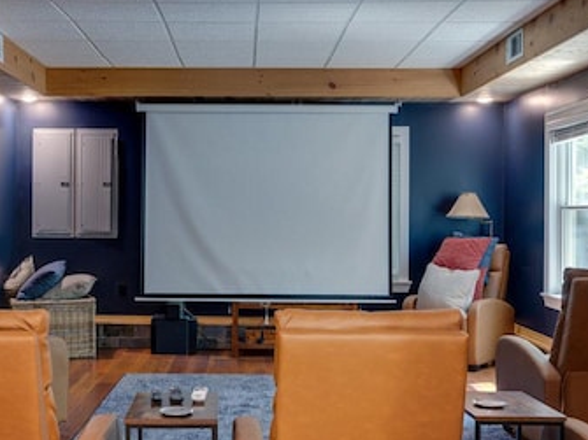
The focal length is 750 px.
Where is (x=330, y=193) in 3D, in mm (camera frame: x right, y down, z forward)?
(337, -247, 7022)

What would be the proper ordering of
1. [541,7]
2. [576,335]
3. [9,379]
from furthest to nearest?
[541,7], [576,335], [9,379]

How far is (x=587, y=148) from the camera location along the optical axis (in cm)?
577

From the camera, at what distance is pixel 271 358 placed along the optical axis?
6.69 meters

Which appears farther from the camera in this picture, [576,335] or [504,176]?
[504,176]

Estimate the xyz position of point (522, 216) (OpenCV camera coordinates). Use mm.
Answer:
(2055, -35, 6951)

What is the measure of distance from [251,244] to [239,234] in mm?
152

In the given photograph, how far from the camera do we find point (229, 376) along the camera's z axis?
19.6 ft

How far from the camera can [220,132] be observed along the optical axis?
22.8 feet

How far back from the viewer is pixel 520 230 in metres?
6.99

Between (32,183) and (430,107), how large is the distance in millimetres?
3991

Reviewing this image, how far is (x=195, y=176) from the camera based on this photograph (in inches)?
274

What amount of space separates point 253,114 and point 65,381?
11.5 feet

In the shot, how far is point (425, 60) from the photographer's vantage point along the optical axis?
648cm

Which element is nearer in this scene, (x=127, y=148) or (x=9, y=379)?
(x=9, y=379)

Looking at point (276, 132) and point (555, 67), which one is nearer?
point (555, 67)

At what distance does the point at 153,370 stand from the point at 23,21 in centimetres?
295

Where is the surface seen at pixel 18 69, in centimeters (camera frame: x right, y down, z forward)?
(-222, -122, 585)

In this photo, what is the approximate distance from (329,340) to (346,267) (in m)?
5.07

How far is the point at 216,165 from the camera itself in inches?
274

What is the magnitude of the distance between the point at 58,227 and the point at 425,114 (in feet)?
12.4

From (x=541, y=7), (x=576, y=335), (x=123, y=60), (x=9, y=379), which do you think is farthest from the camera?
(x=123, y=60)

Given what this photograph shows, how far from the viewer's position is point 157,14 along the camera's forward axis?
486cm
